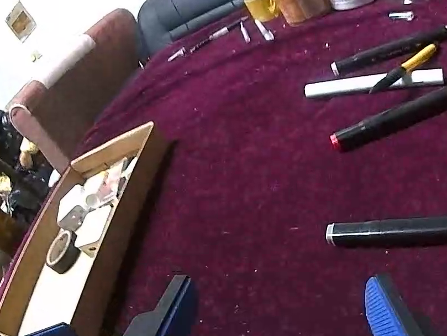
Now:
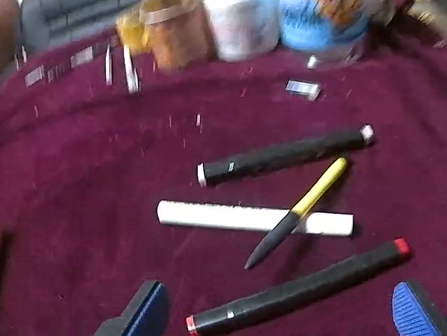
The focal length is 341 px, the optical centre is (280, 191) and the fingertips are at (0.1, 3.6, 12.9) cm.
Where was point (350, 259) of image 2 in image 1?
[443, 89]
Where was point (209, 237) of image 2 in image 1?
[344, 100]
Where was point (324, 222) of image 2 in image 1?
[423, 75]
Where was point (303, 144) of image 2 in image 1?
[404, 40]
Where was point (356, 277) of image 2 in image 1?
out of view
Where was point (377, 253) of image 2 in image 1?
out of view
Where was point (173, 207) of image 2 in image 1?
[316, 86]
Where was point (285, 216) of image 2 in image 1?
[395, 69]
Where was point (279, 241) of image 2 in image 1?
[390, 83]
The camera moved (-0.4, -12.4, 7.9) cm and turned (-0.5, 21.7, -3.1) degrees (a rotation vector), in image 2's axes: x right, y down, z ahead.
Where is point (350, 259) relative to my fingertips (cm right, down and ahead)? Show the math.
Match in image 1: (443, 89)
Lens distortion: too large to triangulate
Depth by eye ≈ 20.7 cm
Right of the camera ≈ 4.4 cm
Down from the camera ≈ 4.2 cm
Offset = (right, down, depth) − fingertips = (4.4, 4.2, 20.7) − (0.1, 3.6, 12.9) = (4.3, 0.6, 7.8) cm
Would closing now pinch that exact spot? no
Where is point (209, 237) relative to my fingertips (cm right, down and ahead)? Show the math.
Match in image 1: (344, 100)
Lens distortion: small
Without the rotation = (344, 100) rotated by (0.5, -21.7, 3.1) degrees = (218, 97)
Parallax in y = 97 − 237 = -140 px
Pixels from centre = 97 − 191 = -94 px
Depth = (focal length × move down − pixels from centre × move ahead) ÷ parallax = (341 × (-12.4) − (-94) × 7.9) ÷ (-140) = (-4228.4 − (-742.6)) ÷ (-140) = -3485.8 ÷ (-140) = 24.9 cm
Right of the camera = (x − centre x) × depth ÷ focal length = (209 − 280) × 24.9 ÷ 341 = -5.2 cm
Down from the camera = (y − centre y) × depth ÷ focal length = (237 − 191) × 24.9 ÷ 341 = 3.4 cm
Offset = (right, down, depth) − fingertips = (-5.2, 3.4, 24.9) − (0.1, 3.6, 12.9) = (-5.3, -0.2, 12.0) cm
Would closing now pinch that exact spot? no
